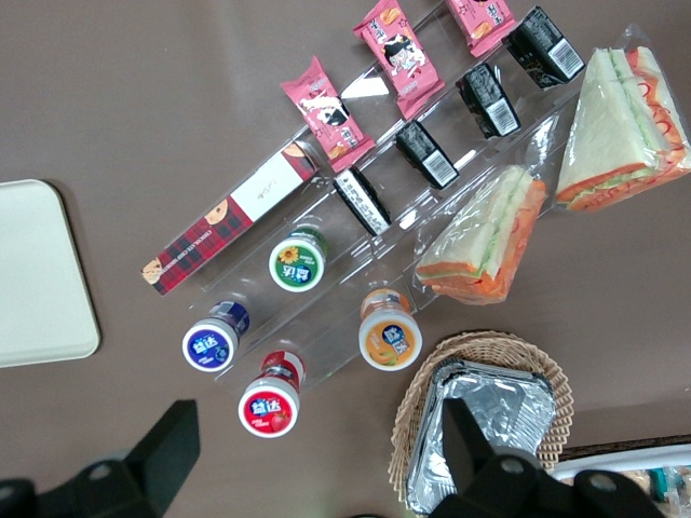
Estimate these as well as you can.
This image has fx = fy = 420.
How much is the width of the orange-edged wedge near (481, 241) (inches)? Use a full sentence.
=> The orange-edged wedge near (481, 241) is roughly 2.9 in across.
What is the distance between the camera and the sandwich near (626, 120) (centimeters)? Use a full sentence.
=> In this image, the depth of the sandwich near (626, 120) is roughly 32.3 cm.
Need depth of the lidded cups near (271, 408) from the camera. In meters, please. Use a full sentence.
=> The lidded cups near (271, 408) lies at roughly 0.381 m from the camera.
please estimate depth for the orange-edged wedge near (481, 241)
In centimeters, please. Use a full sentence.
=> The orange-edged wedge near (481, 241) sits 33.5 cm from the camera.
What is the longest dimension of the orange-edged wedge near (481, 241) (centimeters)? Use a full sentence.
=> At full length, the orange-edged wedge near (481, 241) measures close to 14.5 cm.
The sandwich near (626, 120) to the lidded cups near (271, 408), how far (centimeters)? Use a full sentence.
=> From the sandwich near (626, 120) to the lidded cups near (271, 408) it is 38.4 cm.
